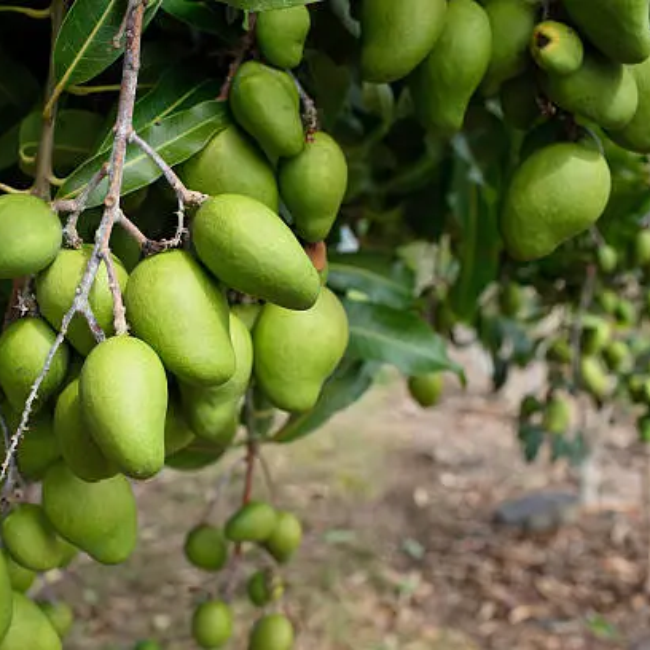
1. What's the depth to the elongated leaf seen at (163, 140) in inches?
41.1
2. Find the real distance, not the image one, between the elongated leaf seen at (163, 140) and the green mango seen at (126, 403). Report lengths in inches.
10.2
3. From where this photo was taken, how far away is the green mango seen at (126, 403) in inches?
33.9
4. What's the distance to the point at (112, 351) from the camera position in inches?
34.4
5. How far away does the point at (184, 82) sit from the point where this was shot in inches?
44.0
6. Estimate the distance between the camera and the point at (397, 59). Report lengths in inches.
42.0
